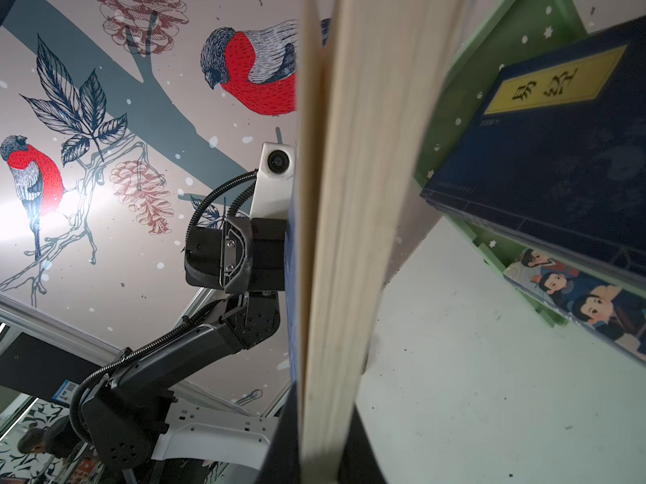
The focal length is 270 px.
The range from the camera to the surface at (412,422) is 48 cm.
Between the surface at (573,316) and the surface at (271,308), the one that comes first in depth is the surface at (573,316).
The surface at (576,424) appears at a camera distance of 33 cm.
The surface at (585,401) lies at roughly 33 cm from the camera.
